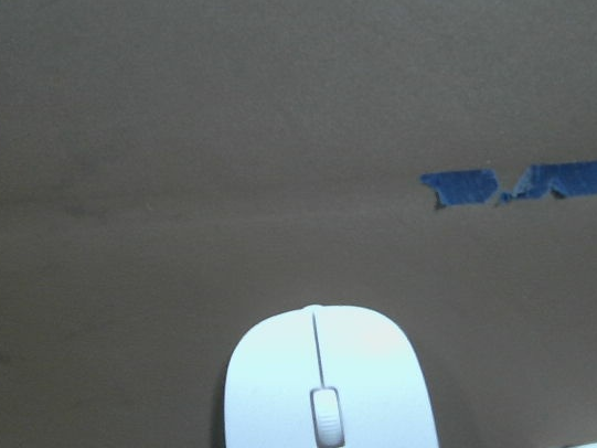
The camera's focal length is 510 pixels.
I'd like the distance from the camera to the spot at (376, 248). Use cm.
15.4 cm
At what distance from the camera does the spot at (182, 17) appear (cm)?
14.9 cm
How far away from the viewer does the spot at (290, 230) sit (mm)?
153 mm
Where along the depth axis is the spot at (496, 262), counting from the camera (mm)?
153 mm
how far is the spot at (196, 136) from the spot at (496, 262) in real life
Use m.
0.096 m
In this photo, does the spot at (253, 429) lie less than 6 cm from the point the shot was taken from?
Nope
